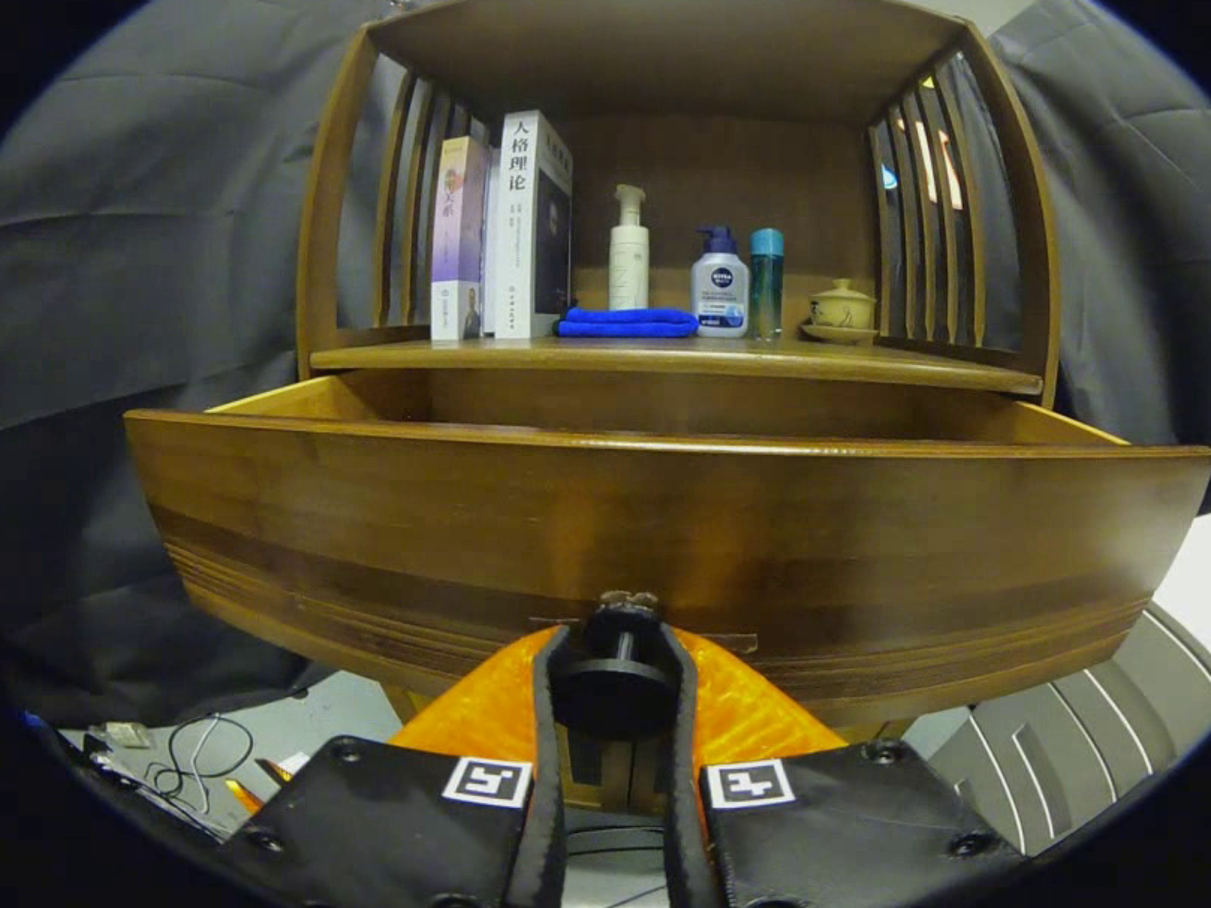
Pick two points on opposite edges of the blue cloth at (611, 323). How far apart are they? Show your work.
True size ~ 13.2 cm
Endpoints: (560, 323), (696, 323)
Size in the image = 696 - 560 = 136 px
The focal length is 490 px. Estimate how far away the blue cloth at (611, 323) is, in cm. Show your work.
Depth = focal length * true size / size in the image = 490 * 13.2 / 136 = 47.6 cm
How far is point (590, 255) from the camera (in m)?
0.600
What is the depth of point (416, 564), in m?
0.152
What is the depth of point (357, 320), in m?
0.791
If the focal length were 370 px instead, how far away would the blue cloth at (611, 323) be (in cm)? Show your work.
Depth = focal length * true size / size in the image = 370 * 13.2 / 136 = 35.9 cm
